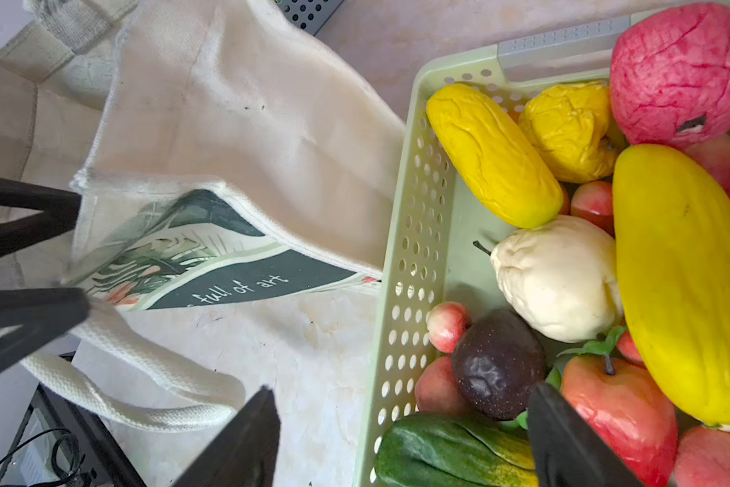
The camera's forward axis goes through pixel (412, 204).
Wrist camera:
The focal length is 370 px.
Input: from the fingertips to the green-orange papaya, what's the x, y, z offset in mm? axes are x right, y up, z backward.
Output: (30, -93, -111)
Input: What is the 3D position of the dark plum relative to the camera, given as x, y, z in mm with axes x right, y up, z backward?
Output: (56, -93, -215)
